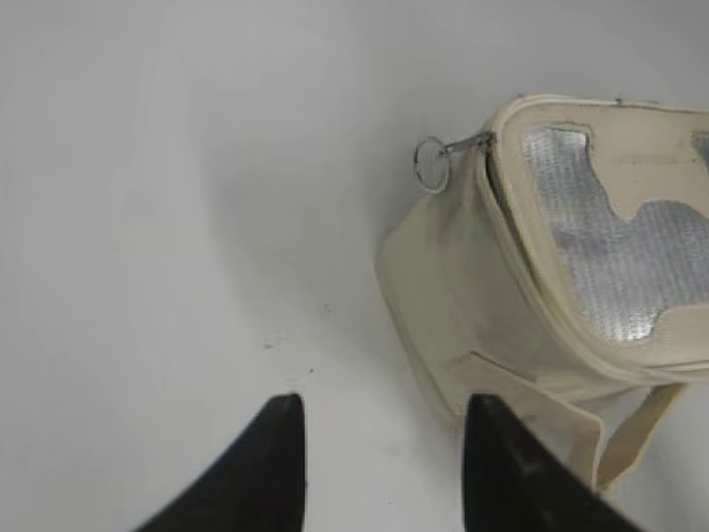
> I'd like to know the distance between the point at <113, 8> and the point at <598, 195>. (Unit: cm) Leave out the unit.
34.4
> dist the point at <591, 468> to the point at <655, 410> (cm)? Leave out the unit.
5.2
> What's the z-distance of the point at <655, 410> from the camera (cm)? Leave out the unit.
36.9
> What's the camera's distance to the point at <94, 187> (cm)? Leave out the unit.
39.3
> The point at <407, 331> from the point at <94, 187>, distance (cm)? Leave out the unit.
20.4
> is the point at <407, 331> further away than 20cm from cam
yes
